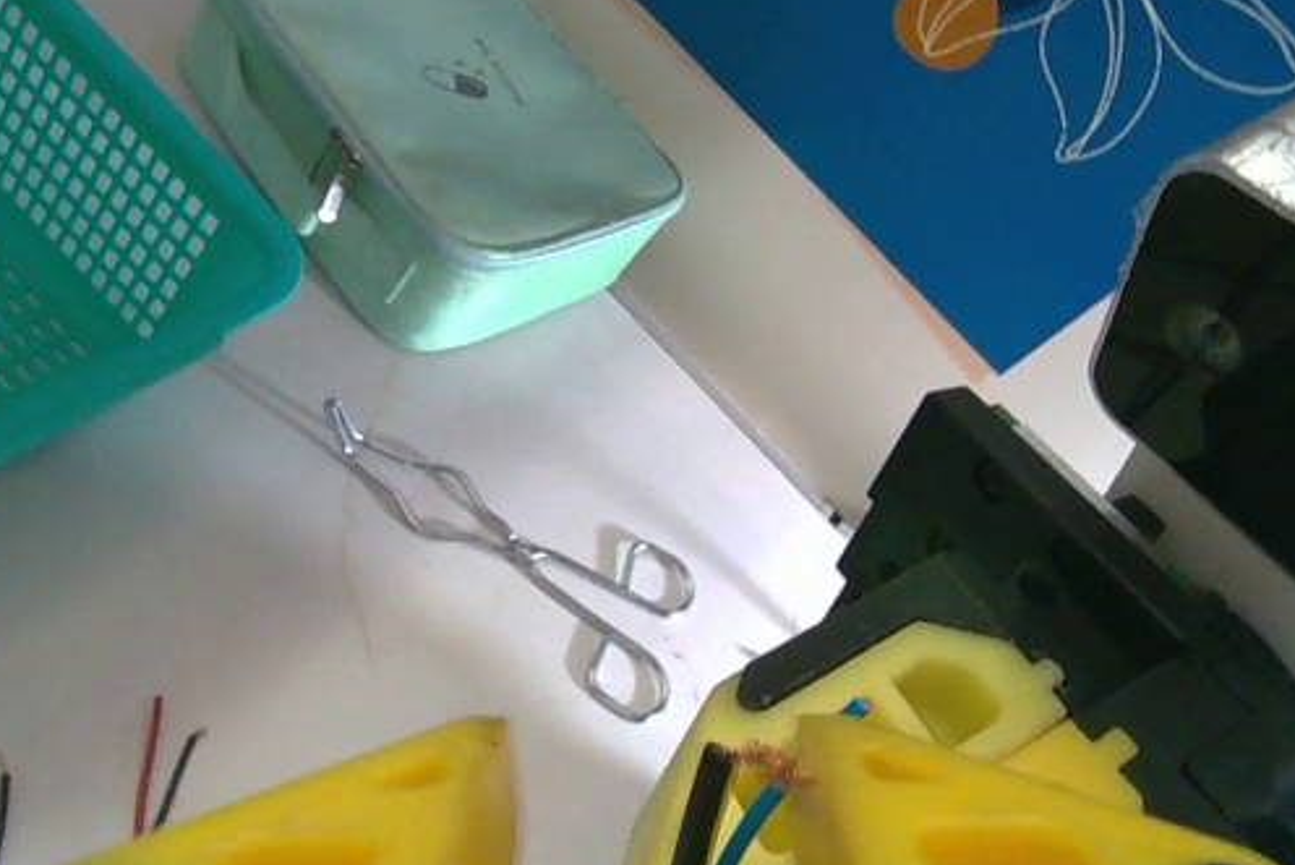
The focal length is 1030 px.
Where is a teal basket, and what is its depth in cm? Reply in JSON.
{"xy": [22, 218], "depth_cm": 47.4}
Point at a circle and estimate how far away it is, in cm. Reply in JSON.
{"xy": [951, 6], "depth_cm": 60.0}
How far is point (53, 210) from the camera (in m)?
0.467
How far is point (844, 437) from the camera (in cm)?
75.4
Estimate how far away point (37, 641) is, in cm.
38.9
